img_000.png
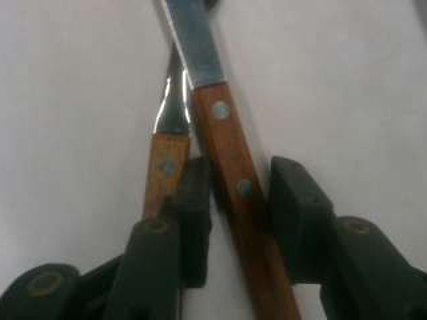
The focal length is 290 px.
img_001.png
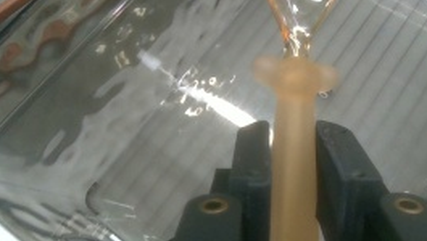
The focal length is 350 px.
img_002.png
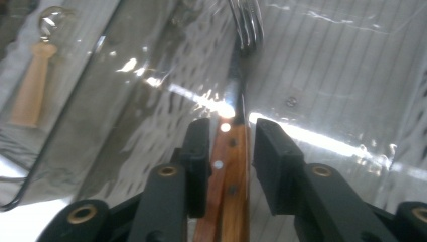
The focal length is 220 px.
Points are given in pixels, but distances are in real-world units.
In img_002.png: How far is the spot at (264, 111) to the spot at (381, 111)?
around 8.2 cm

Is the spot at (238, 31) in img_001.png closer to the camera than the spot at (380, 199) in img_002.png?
no

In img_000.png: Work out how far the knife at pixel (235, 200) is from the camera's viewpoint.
around 8.6 cm

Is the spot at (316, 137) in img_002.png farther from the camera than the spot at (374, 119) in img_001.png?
no

